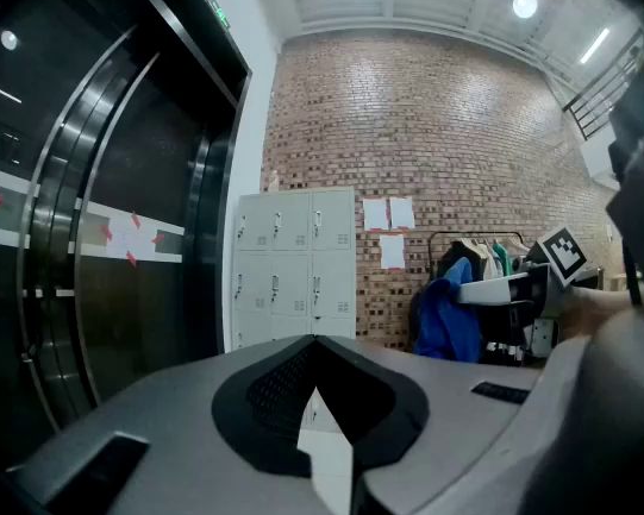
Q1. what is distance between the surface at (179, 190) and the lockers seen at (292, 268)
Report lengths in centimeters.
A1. 98.5 centimeters.

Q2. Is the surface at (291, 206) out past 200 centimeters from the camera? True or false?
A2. False.

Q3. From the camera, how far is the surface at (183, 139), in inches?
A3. 37.7 inches.

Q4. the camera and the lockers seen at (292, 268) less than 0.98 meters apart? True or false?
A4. False.

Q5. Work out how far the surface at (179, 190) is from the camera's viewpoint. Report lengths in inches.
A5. 39.5 inches.

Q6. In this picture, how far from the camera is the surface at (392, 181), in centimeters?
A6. 161.9 centimeters.

